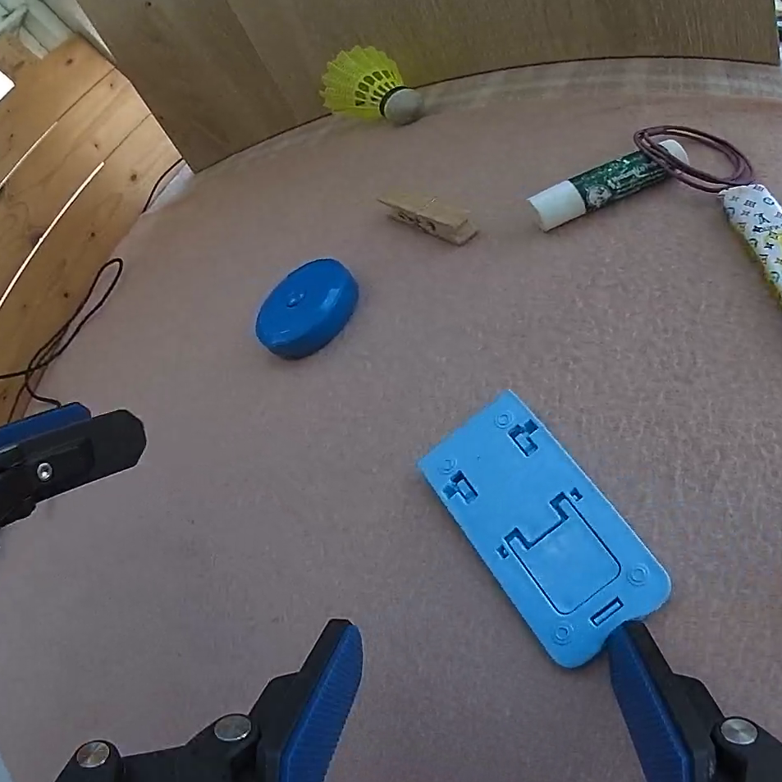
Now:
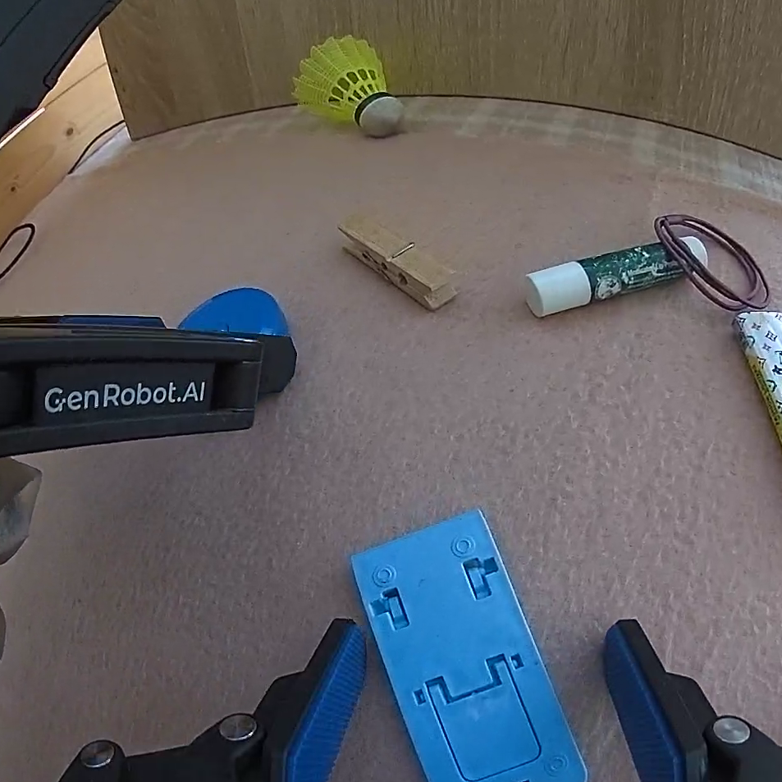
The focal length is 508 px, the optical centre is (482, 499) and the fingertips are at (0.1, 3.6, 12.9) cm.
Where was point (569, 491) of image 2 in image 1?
[577, 355]
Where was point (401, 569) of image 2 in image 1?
[460, 455]
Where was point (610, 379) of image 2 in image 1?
[608, 266]
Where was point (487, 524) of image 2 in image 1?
[517, 396]
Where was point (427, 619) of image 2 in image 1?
[492, 486]
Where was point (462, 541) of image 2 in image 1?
[502, 415]
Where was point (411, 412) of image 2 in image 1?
[447, 322]
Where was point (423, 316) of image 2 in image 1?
[452, 250]
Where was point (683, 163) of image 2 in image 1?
[671, 85]
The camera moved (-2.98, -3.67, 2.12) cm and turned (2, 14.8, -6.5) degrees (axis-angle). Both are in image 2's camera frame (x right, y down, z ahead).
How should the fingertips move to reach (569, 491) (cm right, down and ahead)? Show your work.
Match in image 1: (577, 355)
Lens distortion: small
Without the rotation = (577, 355) rotated by (-2, -14.8, 6.5) degrees = (459, 380)
Shift in y = 380 - 491 = -111 px
Pixels from centre = 380 - 499 = -119 px
Depth = (focal length * move down - pixels from centre * move ahead) / shift = (508 * (-3.67) - (-119) * 2.12) / (-111) = (-1864.36 - (-252.28)) / (-111) = -1612.08 / (-111) = 14.5 cm
Right of the camera = (x - centre x) * depth / focal length = (569 - 482) * 14.5 / 508 = 2.5 cm
Down from the camera = (y - centre y) * depth / focal length = (491 - 499) * 14.5 / 508 = -0.2 cm
Offset = (right, down, depth) - fingertips = (2.5, -0.2, 14.5) - (0.1, 3.6, 12.9) = (2.4, -3.8, 1.6) cm
Would closing now pinch that exact spot? no
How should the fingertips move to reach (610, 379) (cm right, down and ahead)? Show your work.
Match in image 1: (608, 266)
Lens distortion: too large to triangulate
Depth: about 15.3 cm
Right of the camera: about 4.0 cm
Down from the camera: about -3.8 cm
Offset = (right, down, depth) - fingertips = (4.0, -3.8, 15.3) - (0.1, 3.6, 12.9) = (3.9, -7.4, 2.4) cm
Would closing now pinch that exact spot? no
